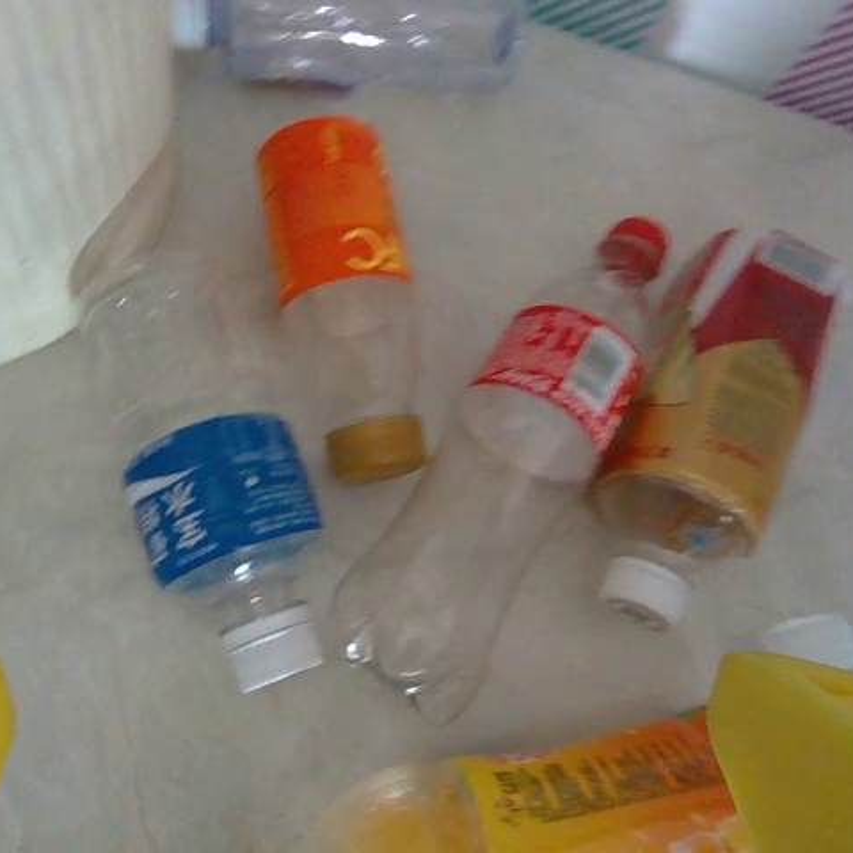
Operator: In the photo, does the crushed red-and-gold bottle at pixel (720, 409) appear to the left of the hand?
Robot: Nope
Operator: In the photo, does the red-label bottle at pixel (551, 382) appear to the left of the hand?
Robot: Nope
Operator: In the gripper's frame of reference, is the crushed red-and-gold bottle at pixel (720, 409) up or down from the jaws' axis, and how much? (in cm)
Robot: Move the gripper 4.0cm down.
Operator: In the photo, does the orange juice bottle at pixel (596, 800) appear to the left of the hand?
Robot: Nope
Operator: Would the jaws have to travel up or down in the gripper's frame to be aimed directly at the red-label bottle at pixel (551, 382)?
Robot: It's down.
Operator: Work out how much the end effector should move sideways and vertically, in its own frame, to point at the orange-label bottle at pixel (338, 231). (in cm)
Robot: You'd move 0.6cm left and 2.1cm up.
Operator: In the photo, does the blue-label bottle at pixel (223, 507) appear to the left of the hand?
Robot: Yep
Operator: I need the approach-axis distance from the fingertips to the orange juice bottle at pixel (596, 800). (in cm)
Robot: About 7.7cm along the axis.
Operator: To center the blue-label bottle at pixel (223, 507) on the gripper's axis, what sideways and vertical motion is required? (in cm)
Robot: Move the gripper 4.3cm left and 5.0cm down.
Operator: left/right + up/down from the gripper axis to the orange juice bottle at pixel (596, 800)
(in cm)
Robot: Move the gripper 7.6cm right and 13.0cm down.
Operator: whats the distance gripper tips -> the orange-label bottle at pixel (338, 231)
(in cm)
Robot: 21.7cm.
